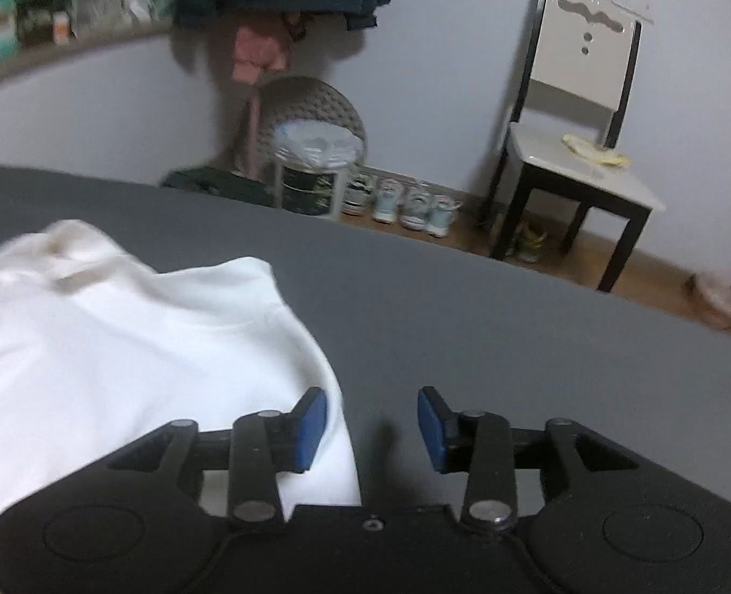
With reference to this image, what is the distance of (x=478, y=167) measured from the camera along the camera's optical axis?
53.29 inches

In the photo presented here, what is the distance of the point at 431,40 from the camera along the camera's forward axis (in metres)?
1.118

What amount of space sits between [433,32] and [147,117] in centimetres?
92.1

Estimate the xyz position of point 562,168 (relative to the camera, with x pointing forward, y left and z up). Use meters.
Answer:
(0.857, -0.477, 0.315)

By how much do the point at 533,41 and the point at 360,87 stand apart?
61.2 cm

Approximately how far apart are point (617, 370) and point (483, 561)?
0.269m

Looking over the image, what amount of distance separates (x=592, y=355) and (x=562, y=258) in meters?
1.200

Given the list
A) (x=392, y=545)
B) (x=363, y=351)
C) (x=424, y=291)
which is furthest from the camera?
(x=424, y=291)

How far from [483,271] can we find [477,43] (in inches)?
45.43

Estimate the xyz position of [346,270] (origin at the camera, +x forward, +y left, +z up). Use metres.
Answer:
(0.289, 0.014, 0.019)

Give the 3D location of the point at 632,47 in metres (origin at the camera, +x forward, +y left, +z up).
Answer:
(0.900, -0.861, 0.823)

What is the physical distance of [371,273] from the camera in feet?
0.951

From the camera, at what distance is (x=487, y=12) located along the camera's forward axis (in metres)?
1.015

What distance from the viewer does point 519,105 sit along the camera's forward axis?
3.554 ft

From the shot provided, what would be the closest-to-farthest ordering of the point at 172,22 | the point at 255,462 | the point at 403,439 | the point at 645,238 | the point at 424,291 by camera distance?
the point at 255,462
the point at 403,439
the point at 424,291
the point at 172,22
the point at 645,238

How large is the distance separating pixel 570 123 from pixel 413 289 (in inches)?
47.74

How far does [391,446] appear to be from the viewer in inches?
7.39

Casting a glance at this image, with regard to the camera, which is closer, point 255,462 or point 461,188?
point 255,462

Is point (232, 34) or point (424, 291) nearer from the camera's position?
point (424, 291)

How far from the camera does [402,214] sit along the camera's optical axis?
1.334 m

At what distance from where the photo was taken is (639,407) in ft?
0.746

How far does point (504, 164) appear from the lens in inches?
48.73
